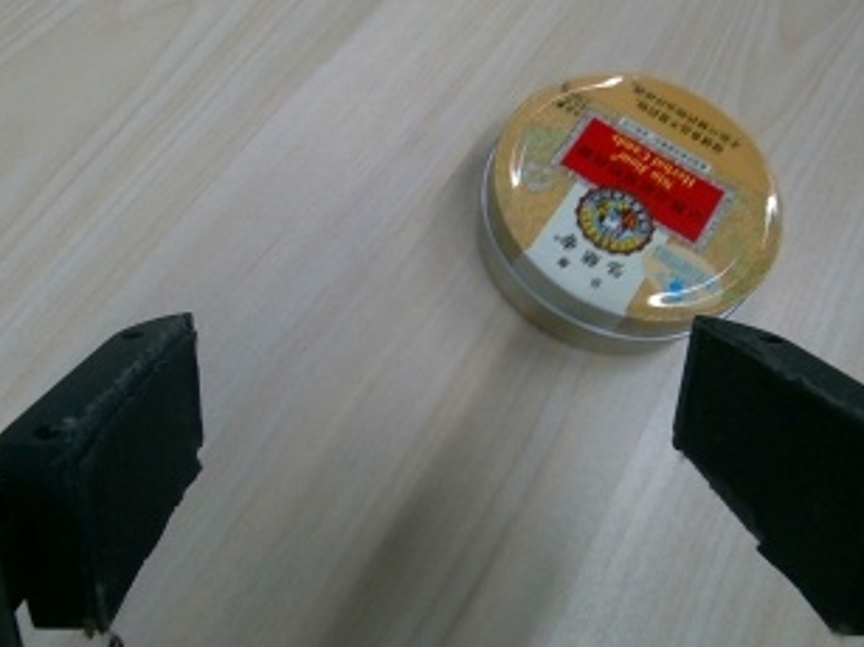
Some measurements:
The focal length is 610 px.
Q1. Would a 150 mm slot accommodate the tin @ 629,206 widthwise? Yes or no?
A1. Yes.

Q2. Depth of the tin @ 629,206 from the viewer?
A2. 143 mm, roughly.

